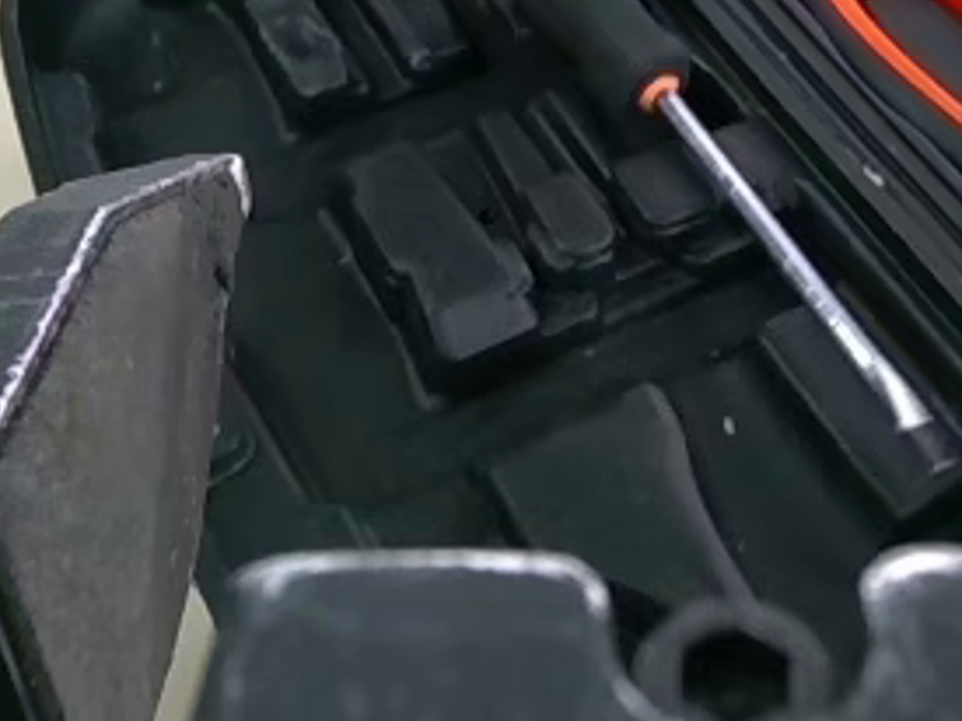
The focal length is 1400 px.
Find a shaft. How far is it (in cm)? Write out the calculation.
Position in the image: (792, 260)
Endpoints: (666, 92), (937, 452)
Span in the image = √((937 - 666)² + (452 - 92)²) = 451 px
Actual span ≈ 9.0 cm
Depth = focal length · actual span / span in the image = 1400 · 9.0 / 451 = 27.9 cm
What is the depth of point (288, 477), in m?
0.23
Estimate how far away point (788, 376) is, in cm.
25.7
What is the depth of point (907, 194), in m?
0.28
